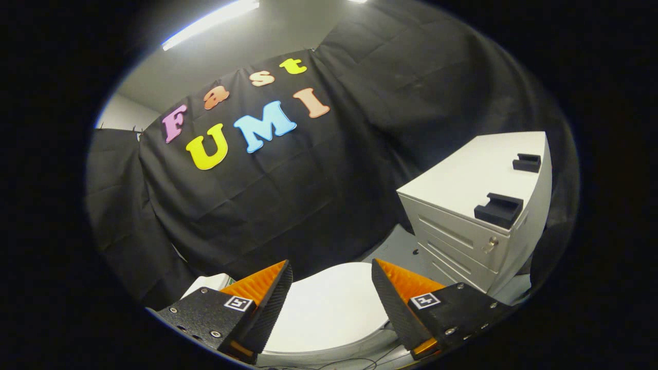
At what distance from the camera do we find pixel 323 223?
1016 millimetres

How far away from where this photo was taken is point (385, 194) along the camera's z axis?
1137mm

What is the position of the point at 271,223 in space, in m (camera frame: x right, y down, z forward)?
(-0.372, 0.213, 0.936)

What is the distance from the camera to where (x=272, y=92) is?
932mm

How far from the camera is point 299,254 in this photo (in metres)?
0.985

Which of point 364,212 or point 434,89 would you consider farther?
point 364,212

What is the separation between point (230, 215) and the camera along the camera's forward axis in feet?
2.871

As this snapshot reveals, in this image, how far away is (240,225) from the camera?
0.891 m

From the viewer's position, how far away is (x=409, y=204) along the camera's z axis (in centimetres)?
40.9

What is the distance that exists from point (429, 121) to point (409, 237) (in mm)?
842

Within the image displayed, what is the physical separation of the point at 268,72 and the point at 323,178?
3.629 ft

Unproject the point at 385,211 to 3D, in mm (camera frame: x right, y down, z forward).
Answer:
(363, 160, 1161)

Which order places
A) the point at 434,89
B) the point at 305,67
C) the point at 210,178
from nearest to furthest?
the point at 434,89, the point at 210,178, the point at 305,67

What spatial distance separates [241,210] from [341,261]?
2.465 feet

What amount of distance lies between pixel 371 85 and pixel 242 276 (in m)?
1.626

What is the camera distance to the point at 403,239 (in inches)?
41.24

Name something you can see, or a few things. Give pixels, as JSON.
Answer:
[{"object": "closed toilet lid", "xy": [329, 308]}]

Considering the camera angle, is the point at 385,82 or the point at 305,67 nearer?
the point at 385,82
